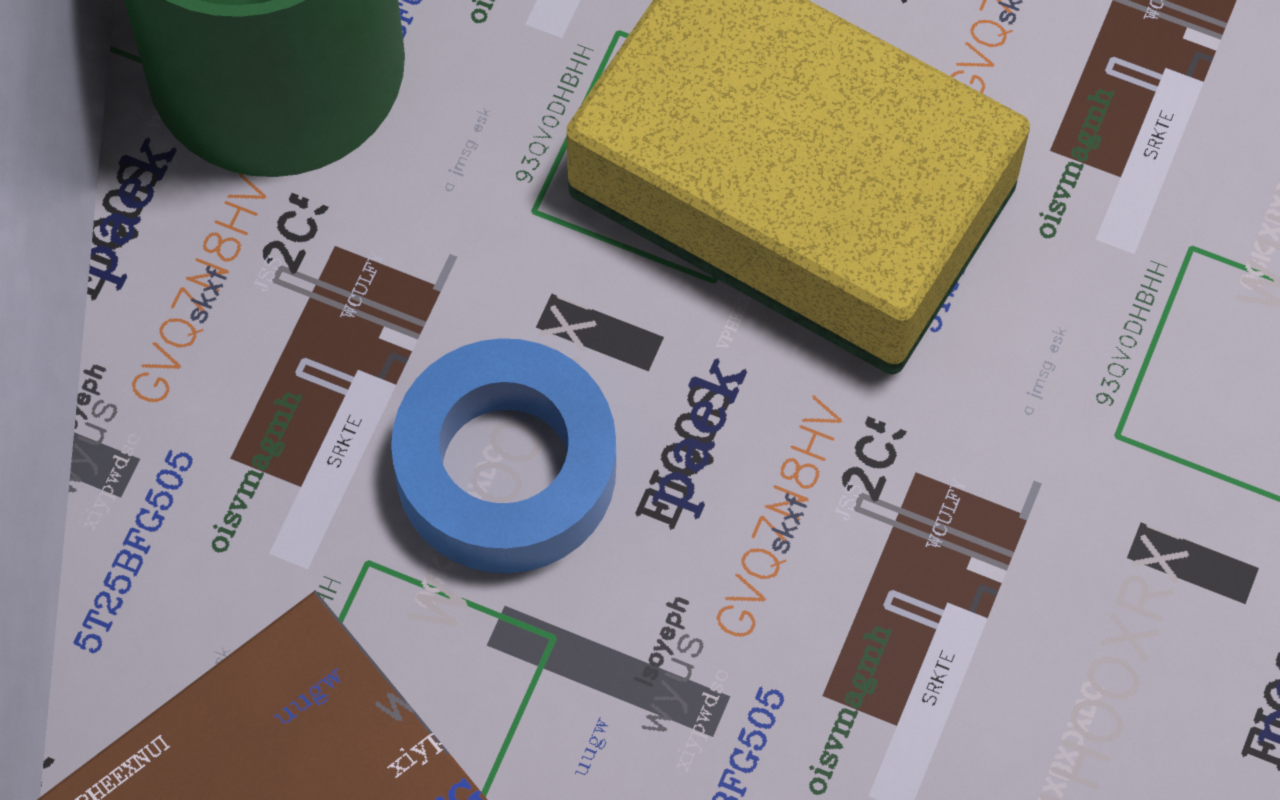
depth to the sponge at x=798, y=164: 89 centimetres
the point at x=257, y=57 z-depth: 86 centimetres
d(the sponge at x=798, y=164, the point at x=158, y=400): 17 centimetres
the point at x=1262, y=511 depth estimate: 89 centimetres
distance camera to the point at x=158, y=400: 90 centimetres
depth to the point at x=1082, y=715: 87 centimetres
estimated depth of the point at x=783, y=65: 90 centimetres
